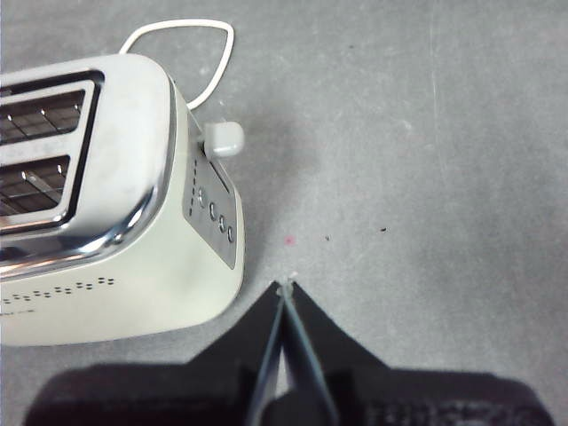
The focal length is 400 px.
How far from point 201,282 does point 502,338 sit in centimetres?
23.7

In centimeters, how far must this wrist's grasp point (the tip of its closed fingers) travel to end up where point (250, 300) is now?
24.2

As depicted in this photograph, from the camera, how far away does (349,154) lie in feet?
1.374

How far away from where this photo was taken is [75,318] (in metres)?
0.280

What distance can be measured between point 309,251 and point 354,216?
5.6cm

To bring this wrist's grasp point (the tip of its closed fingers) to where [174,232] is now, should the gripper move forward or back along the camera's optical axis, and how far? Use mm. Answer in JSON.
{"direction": "forward", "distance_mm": 103}

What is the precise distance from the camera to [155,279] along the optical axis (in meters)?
0.252

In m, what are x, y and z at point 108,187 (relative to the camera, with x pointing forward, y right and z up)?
(0.222, -0.101, 0.013)

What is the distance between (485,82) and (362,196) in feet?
0.615

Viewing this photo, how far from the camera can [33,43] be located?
60.9 centimetres

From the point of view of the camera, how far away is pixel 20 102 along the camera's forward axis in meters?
0.267

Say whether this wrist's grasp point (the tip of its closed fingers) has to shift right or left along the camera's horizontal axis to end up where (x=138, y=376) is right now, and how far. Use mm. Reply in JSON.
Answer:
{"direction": "left", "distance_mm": 21}

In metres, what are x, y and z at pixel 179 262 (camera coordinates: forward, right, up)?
(0.256, -0.071, -0.032)

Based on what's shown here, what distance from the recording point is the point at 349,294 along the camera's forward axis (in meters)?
0.353

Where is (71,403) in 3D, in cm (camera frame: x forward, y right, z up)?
(5.2, -2.9, -2.5)

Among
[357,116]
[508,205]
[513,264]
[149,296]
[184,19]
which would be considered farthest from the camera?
[184,19]

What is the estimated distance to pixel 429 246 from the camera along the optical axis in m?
0.360

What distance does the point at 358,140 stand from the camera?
42.5 centimetres

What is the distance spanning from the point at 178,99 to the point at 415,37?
33.6 cm

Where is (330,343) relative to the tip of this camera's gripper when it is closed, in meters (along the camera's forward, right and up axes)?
(-0.044, 0.009, -0.004)

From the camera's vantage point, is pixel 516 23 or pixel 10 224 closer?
pixel 10 224

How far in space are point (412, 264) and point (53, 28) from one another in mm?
632

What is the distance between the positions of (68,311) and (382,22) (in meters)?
0.460

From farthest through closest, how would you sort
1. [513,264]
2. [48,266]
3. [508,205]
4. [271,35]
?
[271,35] > [508,205] > [513,264] > [48,266]

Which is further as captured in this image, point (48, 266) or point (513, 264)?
point (513, 264)

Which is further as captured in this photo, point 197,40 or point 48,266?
point 197,40

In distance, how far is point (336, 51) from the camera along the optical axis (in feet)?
1.605
